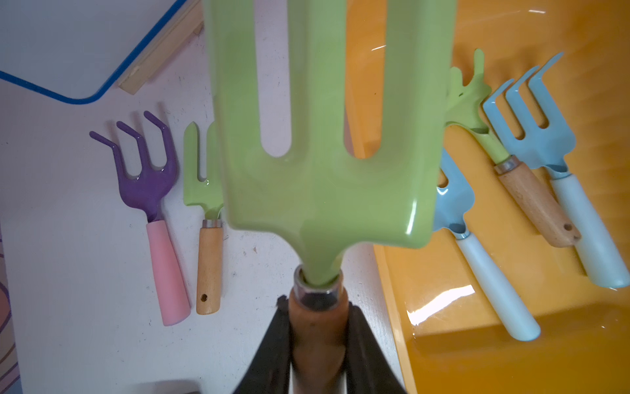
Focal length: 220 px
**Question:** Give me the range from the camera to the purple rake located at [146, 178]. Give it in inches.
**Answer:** I'd estimate 9.8 inches.

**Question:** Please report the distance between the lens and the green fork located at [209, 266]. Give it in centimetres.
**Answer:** It's roughly 22.4 centimetres from the lens.

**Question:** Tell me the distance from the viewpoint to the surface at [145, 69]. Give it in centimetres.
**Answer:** It's roughly 22.0 centimetres from the lens.

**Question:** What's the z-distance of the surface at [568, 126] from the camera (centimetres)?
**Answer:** Its depth is about 22.0 centimetres.

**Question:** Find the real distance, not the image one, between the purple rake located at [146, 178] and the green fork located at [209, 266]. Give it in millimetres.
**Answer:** Just about 121 millimetres.

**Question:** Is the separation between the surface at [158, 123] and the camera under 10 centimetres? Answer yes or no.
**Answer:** no

